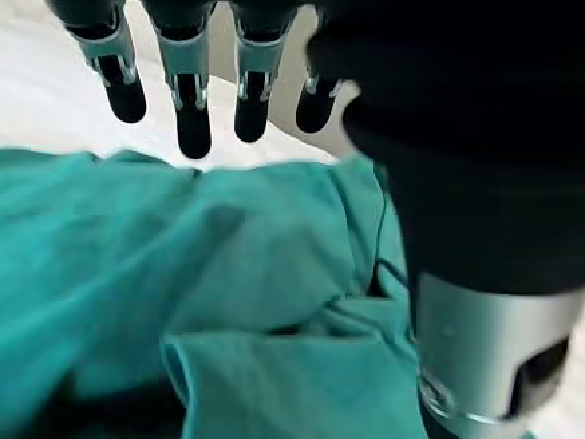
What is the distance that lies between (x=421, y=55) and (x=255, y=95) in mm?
133

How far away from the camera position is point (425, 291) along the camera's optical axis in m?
0.08

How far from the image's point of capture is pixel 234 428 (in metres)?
0.16

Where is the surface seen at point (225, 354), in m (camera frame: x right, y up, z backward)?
(-0.028, -0.057, -0.175)

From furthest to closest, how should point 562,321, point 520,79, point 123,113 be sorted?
point 123,113, point 562,321, point 520,79

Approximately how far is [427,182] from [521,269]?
20mm

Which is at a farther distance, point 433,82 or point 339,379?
point 339,379

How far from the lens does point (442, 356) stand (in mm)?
84

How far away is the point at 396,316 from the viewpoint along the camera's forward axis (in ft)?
0.84

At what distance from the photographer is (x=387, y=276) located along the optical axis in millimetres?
291

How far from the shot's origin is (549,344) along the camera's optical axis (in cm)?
7.8

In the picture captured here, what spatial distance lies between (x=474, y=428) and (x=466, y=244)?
1.72 inches

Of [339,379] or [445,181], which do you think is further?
[339,379]

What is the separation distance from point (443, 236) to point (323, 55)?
3.4cm

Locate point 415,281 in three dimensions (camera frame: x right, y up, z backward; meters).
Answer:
(0.023, -0.012, -0.083)

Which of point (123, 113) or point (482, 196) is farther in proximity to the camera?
point (123, 113)

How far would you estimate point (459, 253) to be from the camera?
7.0cm

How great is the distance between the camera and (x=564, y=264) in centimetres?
6.7

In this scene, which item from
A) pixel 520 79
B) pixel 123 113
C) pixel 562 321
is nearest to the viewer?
pixel 520 79

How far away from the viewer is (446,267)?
7.4cm

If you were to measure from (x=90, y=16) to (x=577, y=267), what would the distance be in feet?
0.42

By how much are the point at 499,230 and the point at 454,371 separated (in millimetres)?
34

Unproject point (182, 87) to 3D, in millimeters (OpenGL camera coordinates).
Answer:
(-44, 52, -162)
